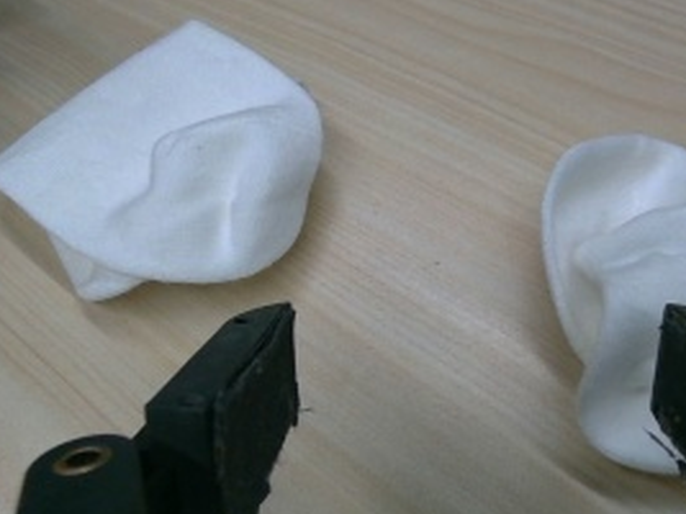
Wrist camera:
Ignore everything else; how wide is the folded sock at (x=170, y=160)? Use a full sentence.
The folded sock at (x=170, y=160) has a width of 8.4 cm.
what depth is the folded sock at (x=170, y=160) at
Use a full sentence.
In this image, the depth of the folded sock at (x=170, y=160) is roughly 14.4 cm.
